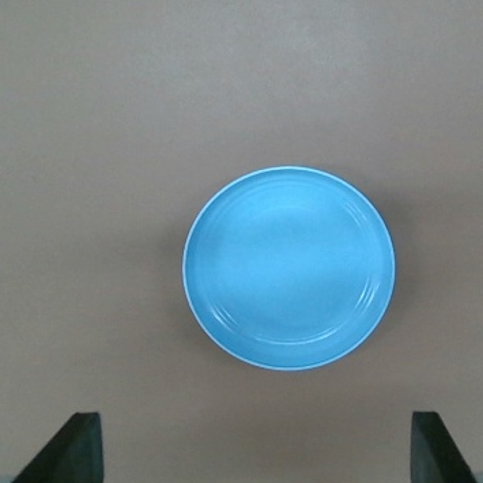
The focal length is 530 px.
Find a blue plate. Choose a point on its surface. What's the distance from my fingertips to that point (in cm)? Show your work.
Where the fingertips would meet: pixel (258, 424), depth ≈ 16.4 cm
Blue plate: pixel (291, 260), depth ≈ 50.8 cm
Forward = object depth - fingertip depth = 50.8 - 16.4 = 34.4 cm
Right of the fingertips ≈ 1.1 cm
Down from the fingertips ≈ -2.8 cm
Straight-line distance = sqrt(forward^2 + right^2 + down^2) = sqrt(34.4^2 + 1.1^2 + (-2.8)^2) = 34.5 cm
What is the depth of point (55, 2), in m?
0.467
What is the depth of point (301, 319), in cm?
51.8
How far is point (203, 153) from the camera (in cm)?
49.4
